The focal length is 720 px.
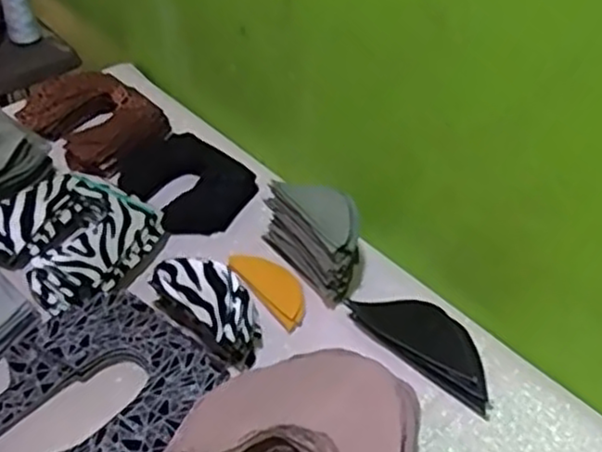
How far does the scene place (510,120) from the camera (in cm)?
58.8

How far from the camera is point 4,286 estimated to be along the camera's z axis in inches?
28.01

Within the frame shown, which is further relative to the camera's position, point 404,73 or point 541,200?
point 404,73

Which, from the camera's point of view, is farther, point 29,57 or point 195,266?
point 29,57

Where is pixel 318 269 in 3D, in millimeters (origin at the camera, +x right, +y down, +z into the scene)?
(18, 45, 734)

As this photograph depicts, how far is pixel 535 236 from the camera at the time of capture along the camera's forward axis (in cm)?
61.3

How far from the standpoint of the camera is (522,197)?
0.610 metres

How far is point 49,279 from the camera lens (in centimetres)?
71.9

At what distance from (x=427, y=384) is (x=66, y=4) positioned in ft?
2.798

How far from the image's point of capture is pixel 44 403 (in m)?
0.654

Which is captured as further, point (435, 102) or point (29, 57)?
point (29, 57)

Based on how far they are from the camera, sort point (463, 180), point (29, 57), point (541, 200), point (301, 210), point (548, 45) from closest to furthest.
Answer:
1. point (548, 45)
2. point (541, 200)
3. point (463, 180)
4. point (301, 210)
5. point (29, 57)

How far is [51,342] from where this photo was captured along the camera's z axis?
26.56 inches

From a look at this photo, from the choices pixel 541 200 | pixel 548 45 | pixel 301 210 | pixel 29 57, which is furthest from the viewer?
pixel 29 57

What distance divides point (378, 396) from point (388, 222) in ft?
0.690

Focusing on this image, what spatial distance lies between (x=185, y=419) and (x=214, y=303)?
0.367 ft

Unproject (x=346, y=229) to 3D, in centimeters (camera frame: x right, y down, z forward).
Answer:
(4.5, 0.4, 70.8)

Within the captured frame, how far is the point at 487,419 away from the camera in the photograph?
65.2cm

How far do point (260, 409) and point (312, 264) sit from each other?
0.184 m

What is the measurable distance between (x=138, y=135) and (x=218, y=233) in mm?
192

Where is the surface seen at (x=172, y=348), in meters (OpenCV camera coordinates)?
(-0.119, 0.113, 0.670)

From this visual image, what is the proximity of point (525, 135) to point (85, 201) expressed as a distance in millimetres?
477

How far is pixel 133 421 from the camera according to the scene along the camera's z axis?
61.9 centimetres
